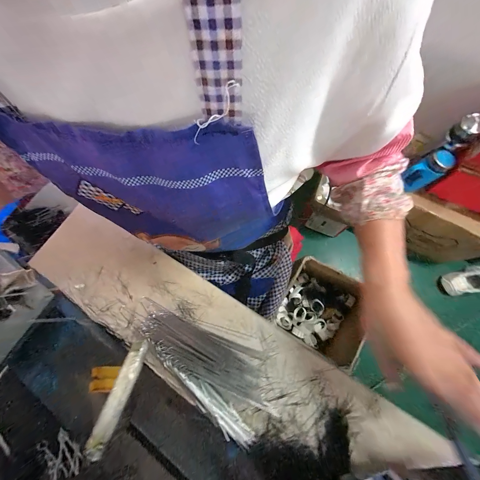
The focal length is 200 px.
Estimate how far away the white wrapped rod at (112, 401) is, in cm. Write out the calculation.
Edges: (145, 340), (89, 461)
Real size ≈ 13.4 cm
Size in pixels = √((145 - 89)² + (461 - 340)²) = 133 px
Depth = focal length × real size / size in pixels = 200 × 13.4 / 133 = 20.2 cm
